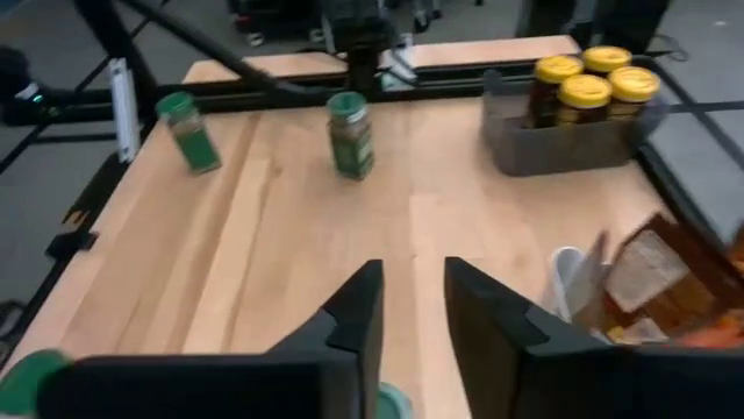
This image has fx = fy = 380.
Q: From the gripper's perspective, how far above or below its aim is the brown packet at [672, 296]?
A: 10.3 cm down in the tool frame.
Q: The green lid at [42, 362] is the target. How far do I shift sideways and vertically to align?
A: 24.7 cm left and 13.9 cm down in the gripper's frame.
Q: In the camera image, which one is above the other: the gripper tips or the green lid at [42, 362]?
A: The gripper tips appear above the green lid at [42, 362] in the camera image.
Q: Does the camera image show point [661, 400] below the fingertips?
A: Yes.
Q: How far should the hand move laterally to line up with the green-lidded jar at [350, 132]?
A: For the green-lidded jar at [350, 132]: 4.0 cm left.
